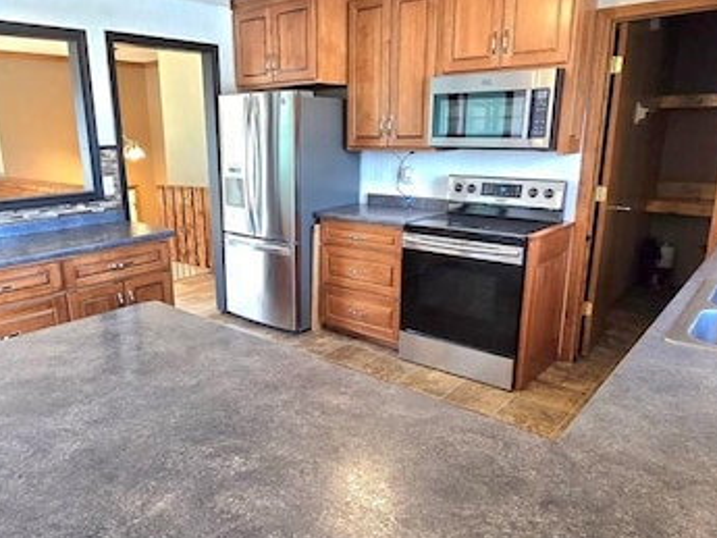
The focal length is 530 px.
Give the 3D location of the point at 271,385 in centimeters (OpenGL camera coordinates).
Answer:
(-20, -26, -119)

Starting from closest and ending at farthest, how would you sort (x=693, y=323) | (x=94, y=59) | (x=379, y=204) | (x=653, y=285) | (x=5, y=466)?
(x=5, y=466)
(x=693, y=323)
(x=94, y=59)
(x=379, y=204)
(x=653, y=285)

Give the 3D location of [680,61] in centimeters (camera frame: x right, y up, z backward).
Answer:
(246, 161, -434)

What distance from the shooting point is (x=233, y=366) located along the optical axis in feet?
4.18

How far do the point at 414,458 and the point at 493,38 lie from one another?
8.93ft

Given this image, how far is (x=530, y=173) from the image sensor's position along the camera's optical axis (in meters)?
3.38

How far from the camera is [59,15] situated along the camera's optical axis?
115 inches

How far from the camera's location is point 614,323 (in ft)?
13.4

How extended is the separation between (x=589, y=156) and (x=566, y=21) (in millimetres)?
748

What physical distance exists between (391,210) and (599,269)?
136 centimetres

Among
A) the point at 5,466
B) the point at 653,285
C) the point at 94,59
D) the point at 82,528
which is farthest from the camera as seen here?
the point at 653,285

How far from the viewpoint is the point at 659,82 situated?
13.3ft

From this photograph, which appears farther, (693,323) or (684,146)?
(684,146)

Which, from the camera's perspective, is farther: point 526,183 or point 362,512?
point 526,183

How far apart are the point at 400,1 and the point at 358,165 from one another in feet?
3.81

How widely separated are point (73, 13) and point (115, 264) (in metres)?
1.53

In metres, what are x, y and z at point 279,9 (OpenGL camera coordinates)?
(-0.55, 1.76, -3.56)

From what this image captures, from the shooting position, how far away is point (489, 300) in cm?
299

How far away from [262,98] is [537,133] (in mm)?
1711

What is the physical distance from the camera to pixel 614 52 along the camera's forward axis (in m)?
3.04

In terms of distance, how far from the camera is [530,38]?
2.92 metres

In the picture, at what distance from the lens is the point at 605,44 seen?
9.87 feet

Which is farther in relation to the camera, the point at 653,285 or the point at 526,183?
the point at 653,285
